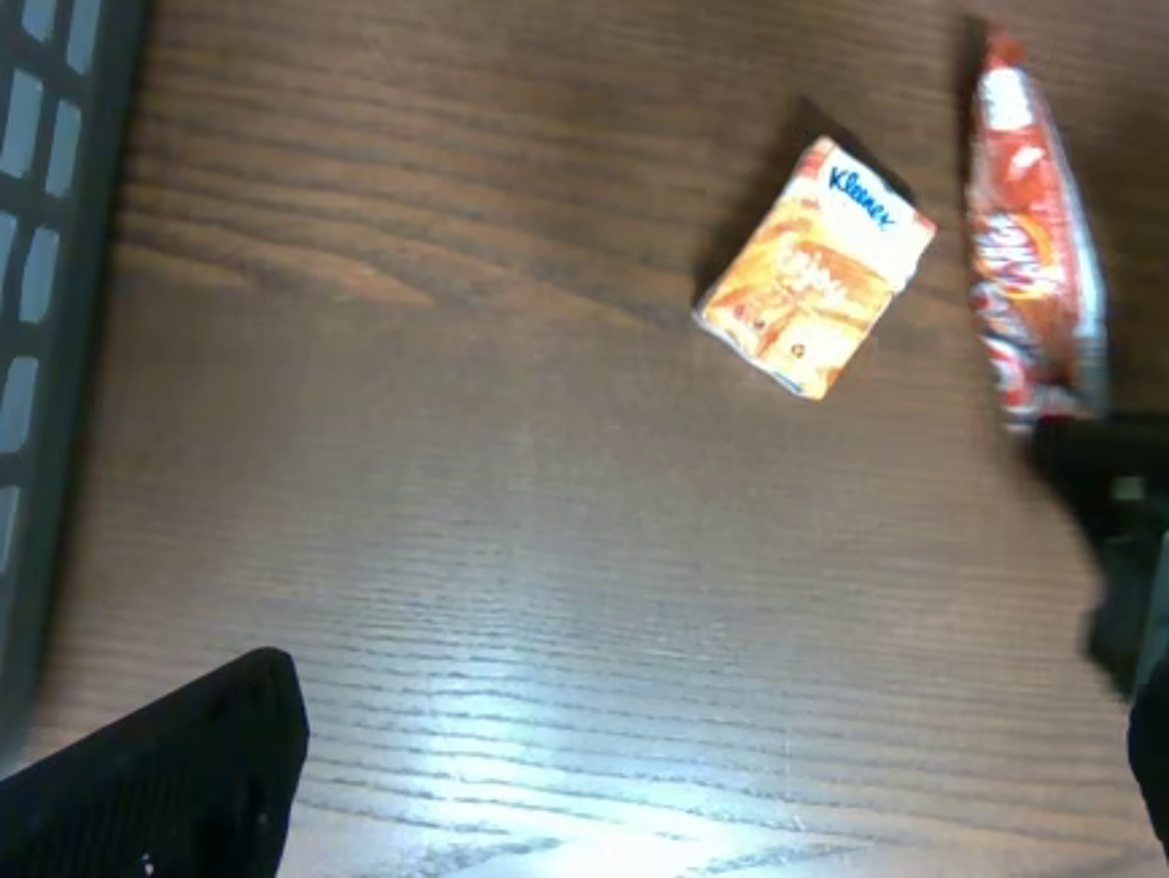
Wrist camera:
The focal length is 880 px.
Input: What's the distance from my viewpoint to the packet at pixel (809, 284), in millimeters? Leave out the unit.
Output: 289
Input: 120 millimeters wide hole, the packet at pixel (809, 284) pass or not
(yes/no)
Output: Yes.
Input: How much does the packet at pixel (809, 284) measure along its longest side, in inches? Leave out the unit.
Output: 2.9
